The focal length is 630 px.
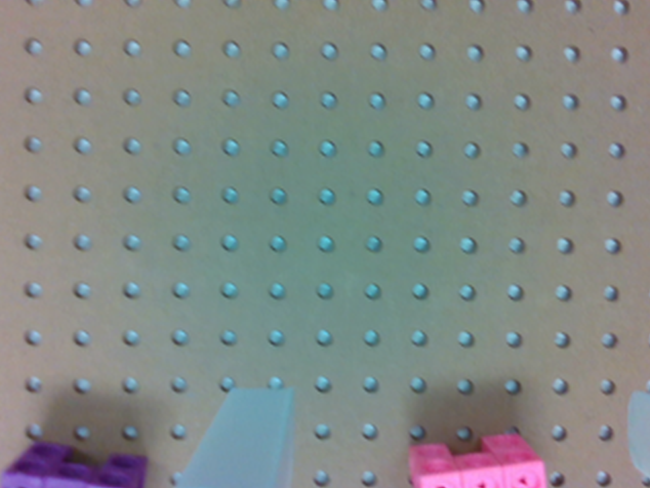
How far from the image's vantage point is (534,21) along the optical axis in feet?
1.079

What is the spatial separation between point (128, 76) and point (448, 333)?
8.42 inches

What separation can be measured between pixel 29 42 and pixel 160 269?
13.4cm

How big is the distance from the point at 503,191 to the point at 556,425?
128 millimetres

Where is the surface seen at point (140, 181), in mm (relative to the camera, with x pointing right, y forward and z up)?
(-96, 329, 33)

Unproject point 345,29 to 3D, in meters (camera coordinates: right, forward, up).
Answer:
(0.011, 0.327, 0.111)

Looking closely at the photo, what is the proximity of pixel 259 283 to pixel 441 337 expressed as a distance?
10.1cm

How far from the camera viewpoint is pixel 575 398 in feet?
1.107

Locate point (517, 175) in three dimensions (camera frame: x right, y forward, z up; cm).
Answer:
(10.1, 33.2, 3.6)

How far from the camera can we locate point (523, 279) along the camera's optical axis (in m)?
0.334

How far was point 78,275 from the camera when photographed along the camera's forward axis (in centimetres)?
33.0

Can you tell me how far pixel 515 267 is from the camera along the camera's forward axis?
33.4 cm

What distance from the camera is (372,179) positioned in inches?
13.01

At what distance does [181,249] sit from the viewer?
331 millimetres

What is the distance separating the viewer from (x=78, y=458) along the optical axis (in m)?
0.333

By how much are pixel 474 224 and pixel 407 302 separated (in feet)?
0.179

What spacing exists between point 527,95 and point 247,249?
168 millimetres

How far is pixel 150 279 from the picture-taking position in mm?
331
